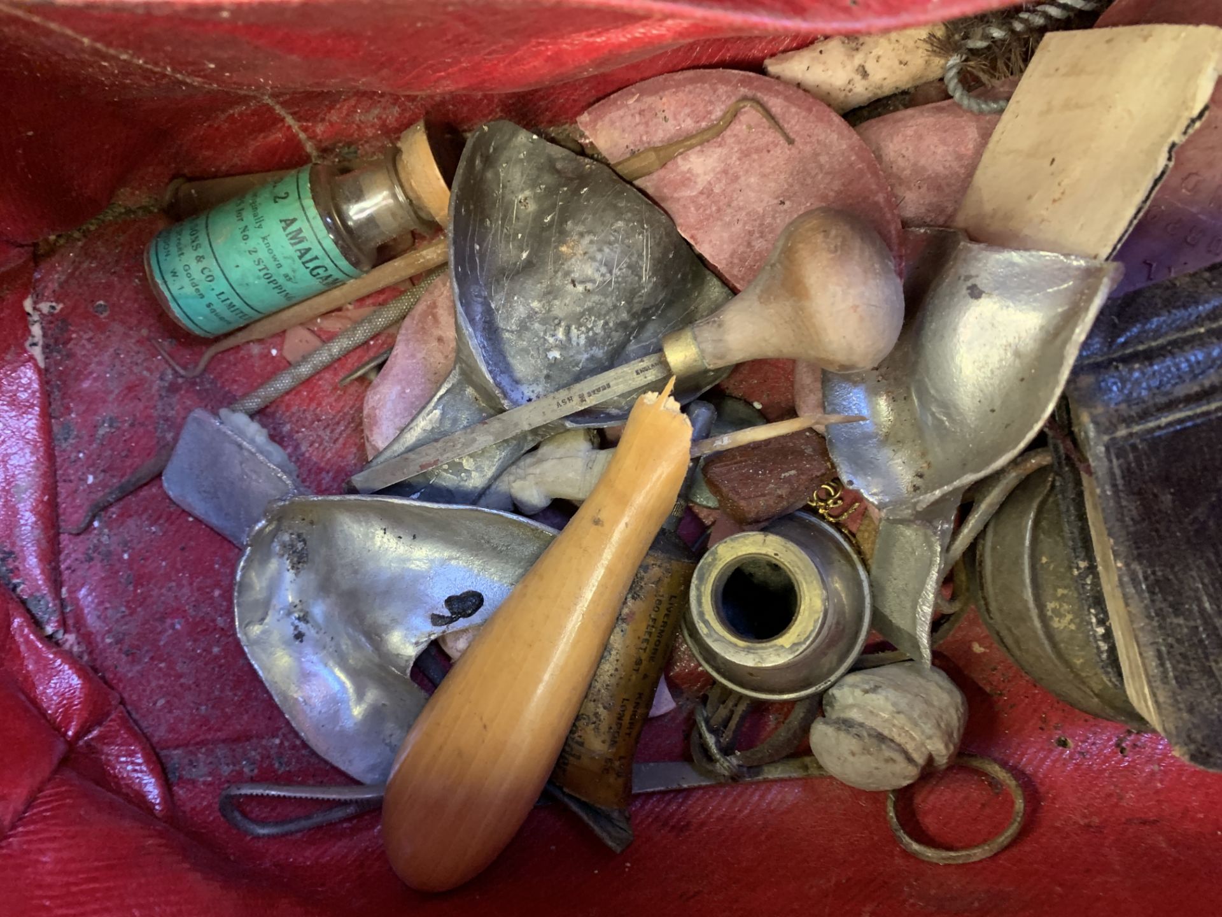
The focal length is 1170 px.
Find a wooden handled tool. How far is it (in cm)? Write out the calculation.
Position in the image: (770, 316)
Opposite edges: (354, 487), (892, 267)
Size in the image = √((892 - 354)² + (487 - 267)²) = 581 px
Real size ≈ 11.8 cm
Depth = focal length · real size / size in the image = 1170 · 11.8 / 581 = 23.8 cm
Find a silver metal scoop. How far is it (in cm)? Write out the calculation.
Position in the image: (956, 402)
Opposite edges: (875, 623), (1025, 252)
Size in the image = √((1025 - 875)² + (623 - 252)²) = 400 px
Real size ≈ 8.4 cm
Depth = focal length · real size / size in the image = 1170 · 8.4 / 400 = 24.6 cm
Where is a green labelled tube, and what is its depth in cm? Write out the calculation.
Position in the image: (248, 257)
Opposite edges: (155, 291), (331, 223)
Size in the image = √((331 - 155)² + (291 - 223)²) = 189 px
Real size ≈ 4.5 cm
Depth = focal length · real size / size in the image = 1170 · 4.5 / 189 = 27.9 cm
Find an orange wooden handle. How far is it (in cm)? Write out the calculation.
Position in the image: (529, 670)
Opposite edges: (408, 883), (676, 406)
Size in the image = √((676 - 408)² + (883 - 406)²) = 547 px
Real size ≈ 11.5 cm
Depth = focal length · real size / size in the image = 1170 · 11.5 / 547 = 24.6 cm
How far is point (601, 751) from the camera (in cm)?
27.4
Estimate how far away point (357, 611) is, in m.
0.286
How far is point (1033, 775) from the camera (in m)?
0.285
